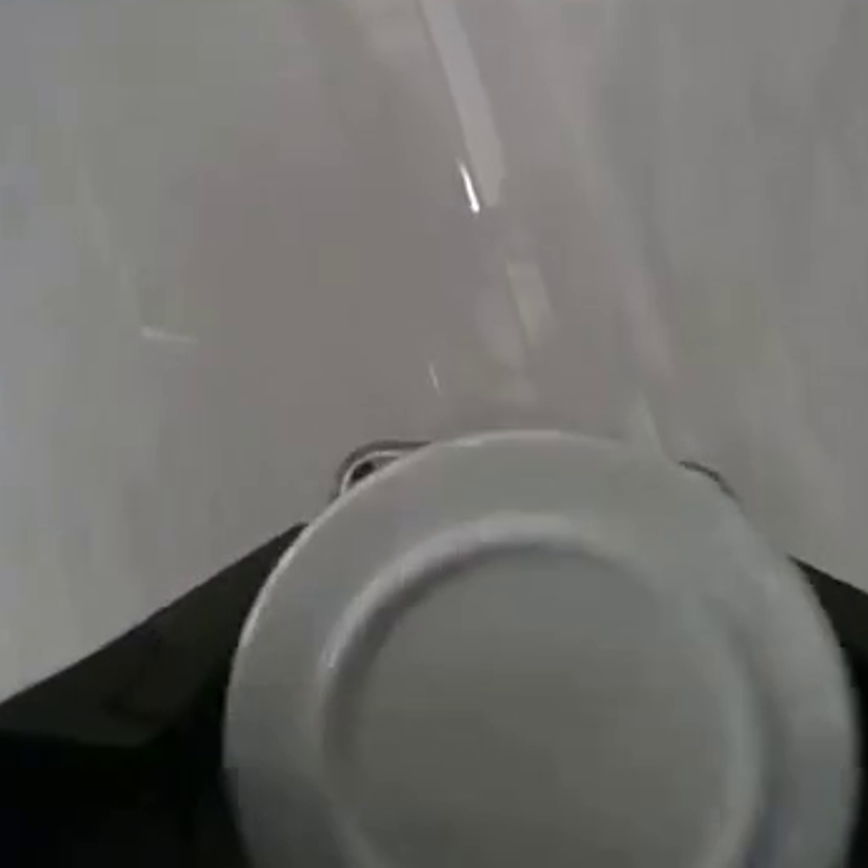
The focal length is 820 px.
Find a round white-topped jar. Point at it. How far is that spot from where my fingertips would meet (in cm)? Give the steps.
Where the fingertips would meet: pixel (519, 565), depth ≈ 11.0 cm
Round white-topped jar: pixel (540, 656), depth ≈ 7.0 cm
Ahead = object depth − fingertip depth = 7.0 − 11.0 = -4.0 cm
Right of the fingertips ≈ -0.2 cm
Down from the fingertips ≈ 0.1 cm
Total distance = √(ahead² + right² + down²) = √((-4.0)² + (-0.2)² + 0.1²) = 4.0 cm
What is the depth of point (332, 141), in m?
0.174
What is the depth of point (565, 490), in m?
0.072
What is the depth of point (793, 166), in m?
0.169
